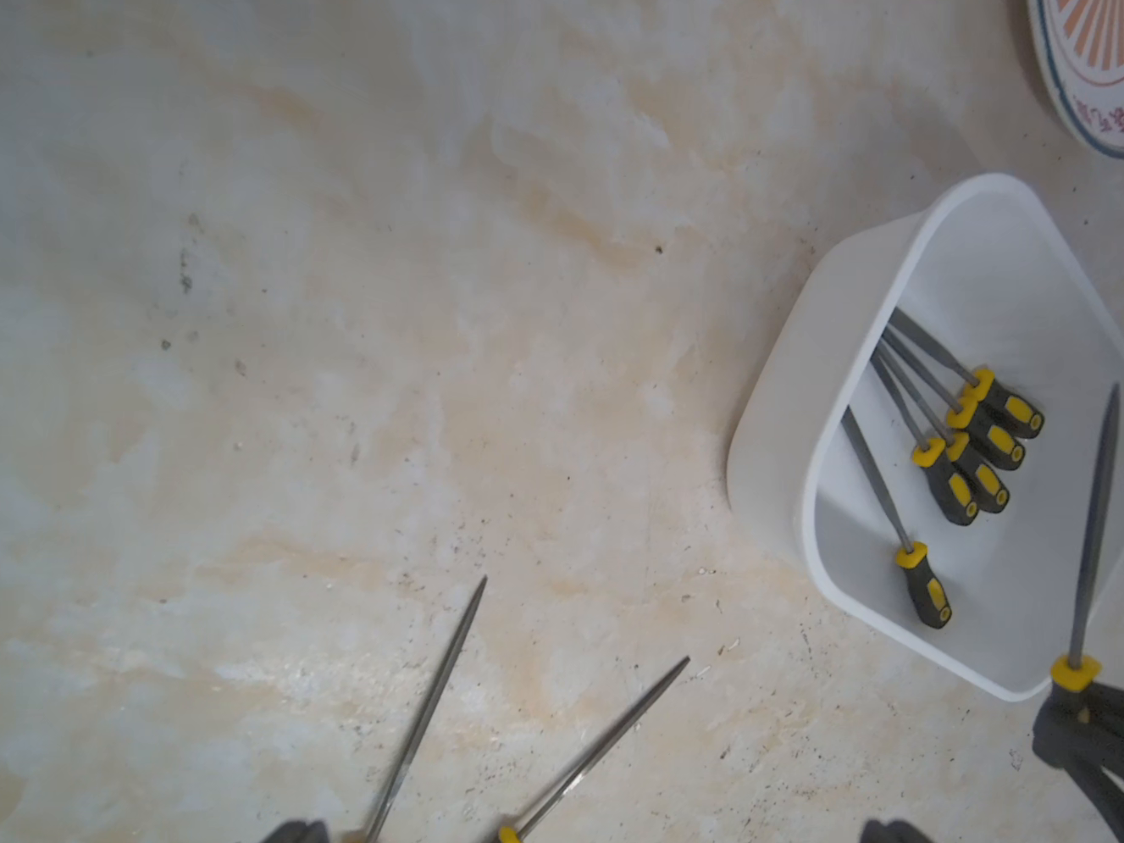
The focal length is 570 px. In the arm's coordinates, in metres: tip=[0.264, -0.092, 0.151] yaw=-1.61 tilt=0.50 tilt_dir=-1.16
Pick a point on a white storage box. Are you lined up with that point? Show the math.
White storage box: pixel (973, 264)
Going straight down, the gripper lands at: (411, 557)
Offset right in the picture: about 0.242 m
Offset up in the picture: about 0.106 m
Picture right, in the arm's axes = (cos(yaw), sin(yaw)) = (cos(-1.61), sin(-1.61)) = (-0.039, -0.999)
Picture up, in the arm's axes = (-sin(yaw), cos(yaw)) = (0.999, -0.039)
Move = offset right * picture right + offset up * picture up = 0.242 * (-0.039, -0.999) + 0.106 * (0.999, -0.039) = (0.096, -0.246) m
Target = tip + move = (0.264, -0.092) + (0.096, -0.246) = (0.360, -0.338) m
Length of the move = sqrt(0.096^2 + (-0.246)^2) = 0.264 m
Lined up (within 0.02 m)? 0.264 >= 0.02, so no
